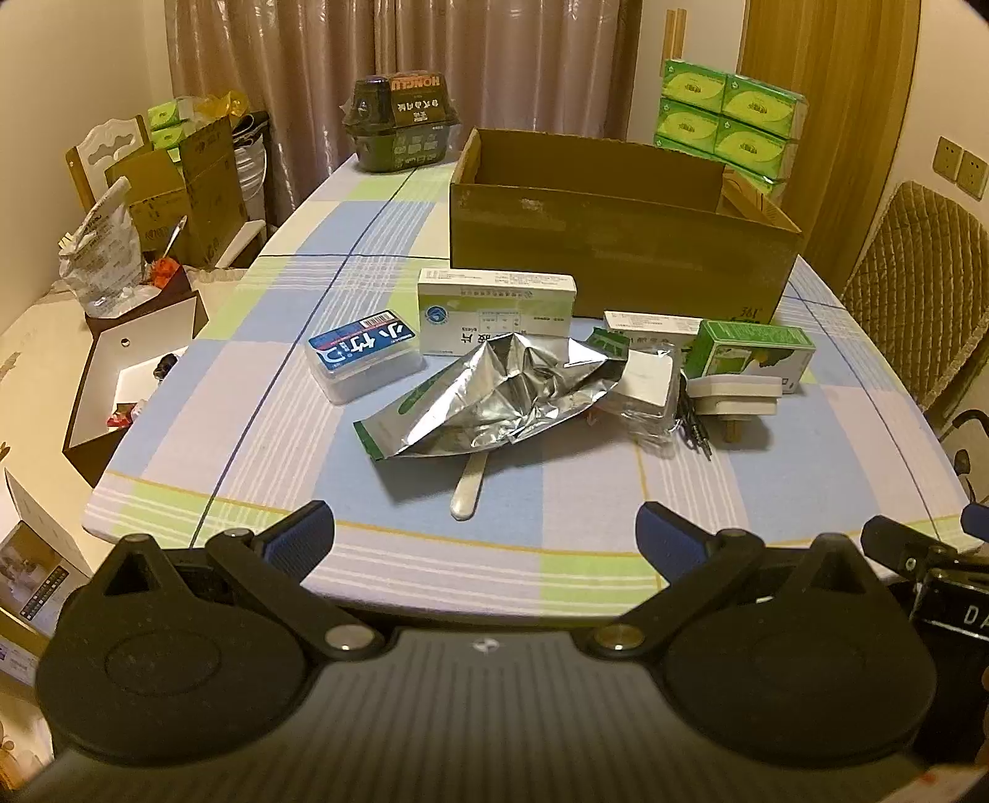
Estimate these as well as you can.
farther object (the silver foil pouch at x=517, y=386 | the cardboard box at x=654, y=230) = The cardboard box.
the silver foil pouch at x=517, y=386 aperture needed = 6 centimeters.
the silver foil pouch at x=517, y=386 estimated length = 16 centimeters.
